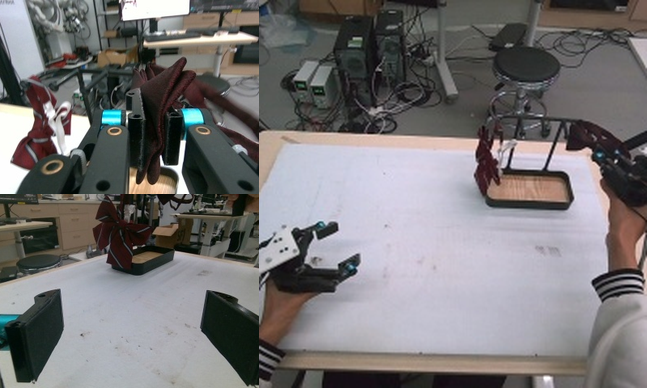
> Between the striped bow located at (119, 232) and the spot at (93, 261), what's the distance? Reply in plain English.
roughly 15 cm
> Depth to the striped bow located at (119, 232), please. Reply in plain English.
Its depth is about 39 cm.
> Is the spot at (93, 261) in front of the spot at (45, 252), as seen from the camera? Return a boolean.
True
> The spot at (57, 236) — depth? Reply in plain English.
Roughly 267 cm from the viewpoint.
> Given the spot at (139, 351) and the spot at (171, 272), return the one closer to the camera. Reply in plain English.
The spot at (139, 351) is the nearer one.
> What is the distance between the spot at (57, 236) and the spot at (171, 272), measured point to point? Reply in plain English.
About 268 cm apart.
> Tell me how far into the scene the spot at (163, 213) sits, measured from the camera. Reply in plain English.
Roughly 349 cm.
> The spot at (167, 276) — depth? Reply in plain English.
It's 43 cm away.
